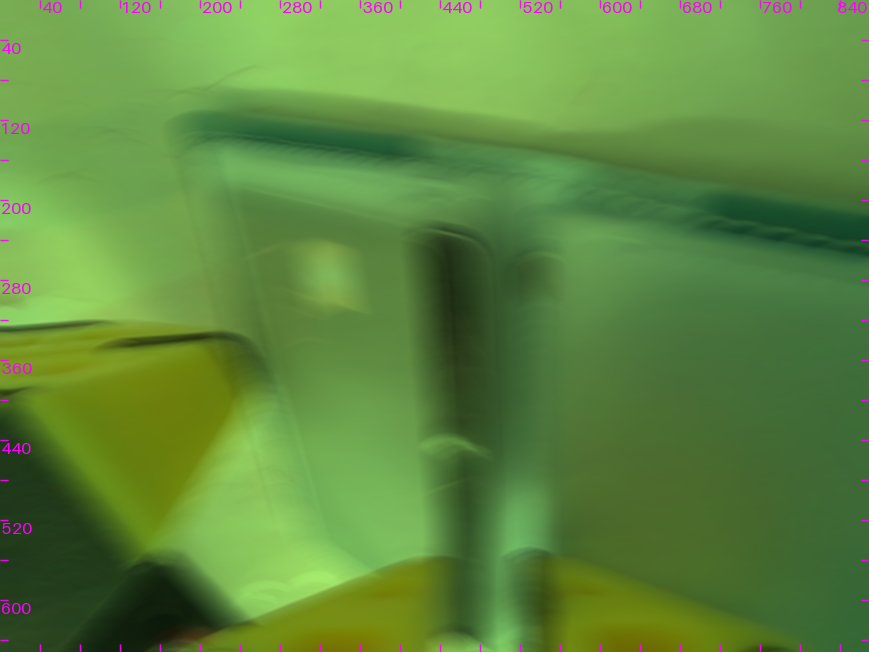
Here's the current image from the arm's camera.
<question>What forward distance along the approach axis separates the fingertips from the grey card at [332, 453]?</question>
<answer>1.2 inches</answer>
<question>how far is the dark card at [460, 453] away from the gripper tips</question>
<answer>0.9 inches</answer>
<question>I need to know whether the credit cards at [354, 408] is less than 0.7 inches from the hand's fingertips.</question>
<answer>no</answer>
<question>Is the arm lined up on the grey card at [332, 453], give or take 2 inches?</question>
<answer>yes</answer>
